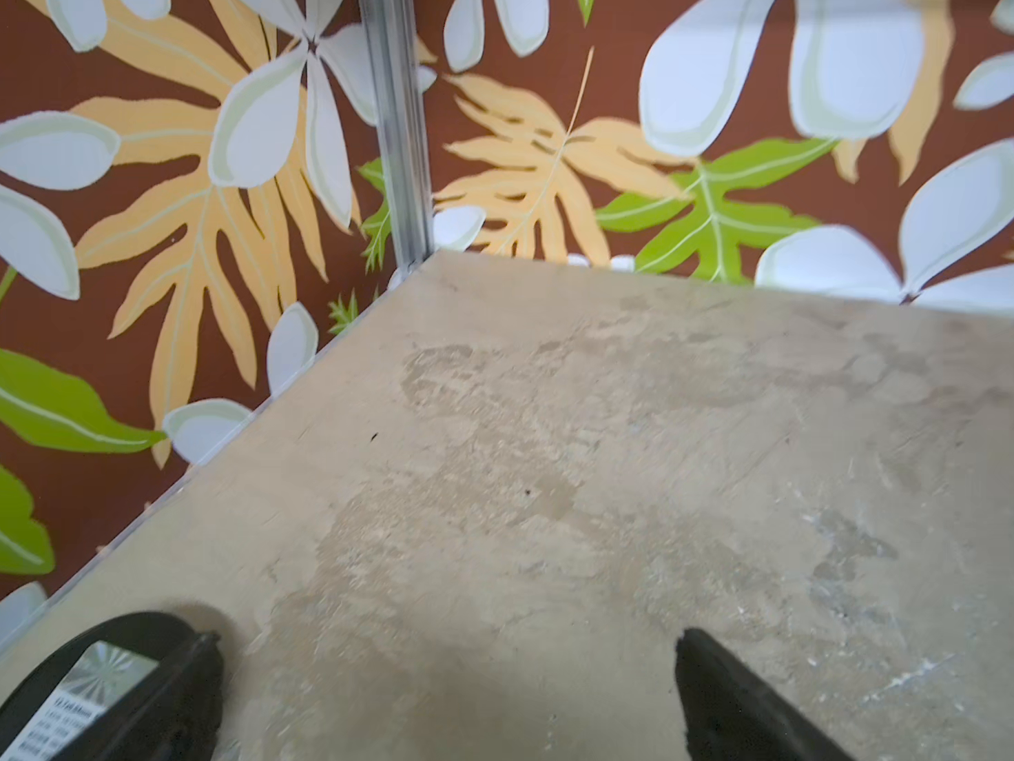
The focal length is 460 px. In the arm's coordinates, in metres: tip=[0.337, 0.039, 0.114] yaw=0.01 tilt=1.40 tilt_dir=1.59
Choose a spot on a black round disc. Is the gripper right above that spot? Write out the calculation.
Black round disc: pixel (82, 705)
Going straight down, the gripper lands: below the image
Offset right in the image ≈ -0.146 m
Offset up in the image ≈ 0.028 m
Image right, in the arm's axes = (cos(yaw), sin(yaw)) = (cos(0.01), sin(0.01)) = (1.000, 0.010)
Image up, in the arm's axes = (-sin(yaw), cos(yaw)) = (-0.010, 1.000)
Move = offset right · image right + offset up · image up = -0.146 · (1.000, 0.010) + 0.028 · (-0.010, 1.000) = (-0.146, 0.027) m
Goal = tip + move = (0.337, 0.039) + (-0.146, 0.027) = (0.191, 0.066) m
Distance to move = √((-0.146)² + 0.027²) = 0.148 m
Lined up (within 0.02 m)? 0.148 ≥ 0.02, so no
